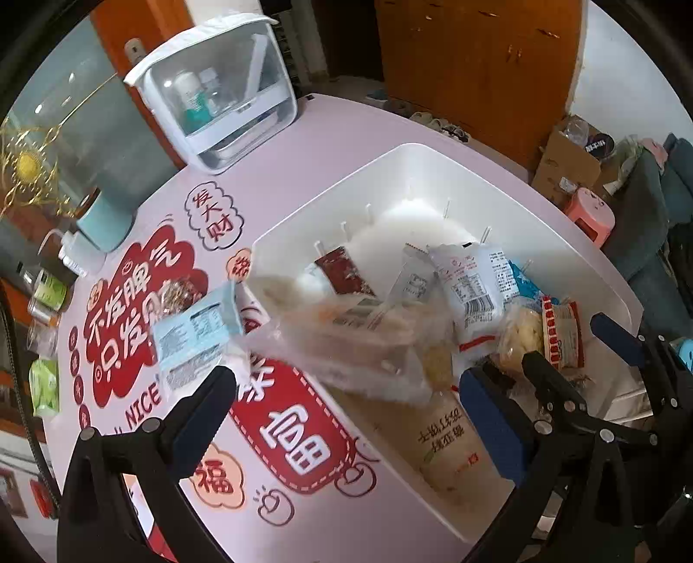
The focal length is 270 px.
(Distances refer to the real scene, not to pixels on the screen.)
Next, the distance between the point at (153, 280) and the point at (272, 273).
=> 0.258 metres.
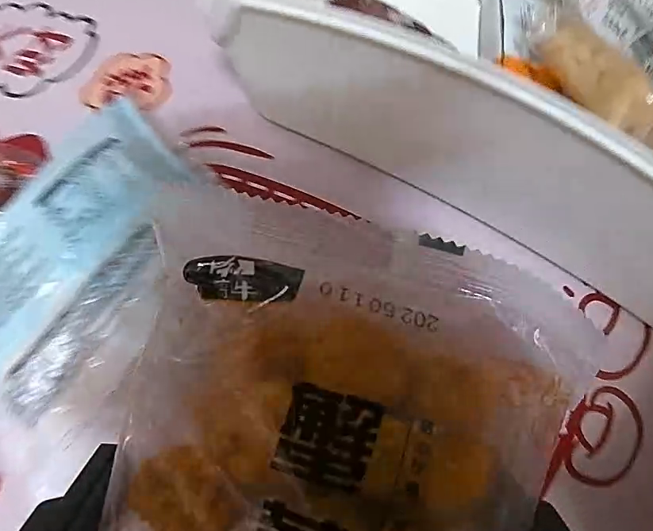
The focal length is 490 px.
Next, the distance between the point at (374, 332) and the point at (546, 345).
=> 0.032 metres.
